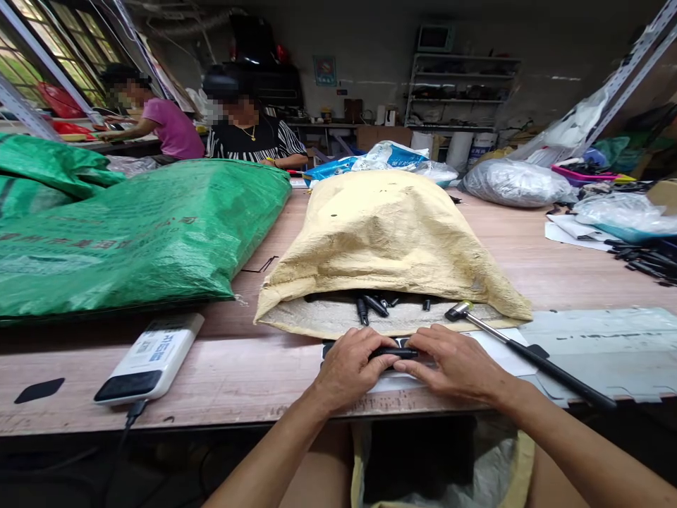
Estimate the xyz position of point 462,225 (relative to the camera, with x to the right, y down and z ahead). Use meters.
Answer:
(0.255, -0.078, 0.418)

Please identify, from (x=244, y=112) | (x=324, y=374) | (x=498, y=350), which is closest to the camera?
(x=324, y=374)

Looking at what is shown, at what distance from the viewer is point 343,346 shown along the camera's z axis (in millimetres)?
302

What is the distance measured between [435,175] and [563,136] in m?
0.684

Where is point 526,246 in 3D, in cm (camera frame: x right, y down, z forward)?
(56.2, -3.2, 58.1)

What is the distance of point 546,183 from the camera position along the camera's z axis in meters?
0.701

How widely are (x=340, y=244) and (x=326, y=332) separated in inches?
7.89

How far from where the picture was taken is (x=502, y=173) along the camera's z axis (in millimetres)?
761

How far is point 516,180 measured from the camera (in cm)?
74.7

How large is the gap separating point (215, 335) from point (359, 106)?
14.455 ft

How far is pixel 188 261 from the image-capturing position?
0.377 m

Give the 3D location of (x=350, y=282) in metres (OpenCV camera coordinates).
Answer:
(0.024, 0.072, 0.415)

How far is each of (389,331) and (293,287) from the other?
191mm

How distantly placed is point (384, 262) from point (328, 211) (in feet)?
0.564

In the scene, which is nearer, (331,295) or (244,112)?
(331,295)

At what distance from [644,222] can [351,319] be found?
929 millimetres

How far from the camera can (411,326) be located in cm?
37.1

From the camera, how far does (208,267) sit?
37.0 centimetres

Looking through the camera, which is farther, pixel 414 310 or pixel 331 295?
pixel 331 295

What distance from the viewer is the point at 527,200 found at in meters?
0.744

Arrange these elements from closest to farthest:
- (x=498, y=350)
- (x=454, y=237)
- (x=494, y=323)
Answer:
(x=498, y=350) → (x=494, y=323) → (x=454, y=237)

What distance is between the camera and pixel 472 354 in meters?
0.252

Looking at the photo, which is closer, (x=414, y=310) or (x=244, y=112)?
(x=414, y=310)
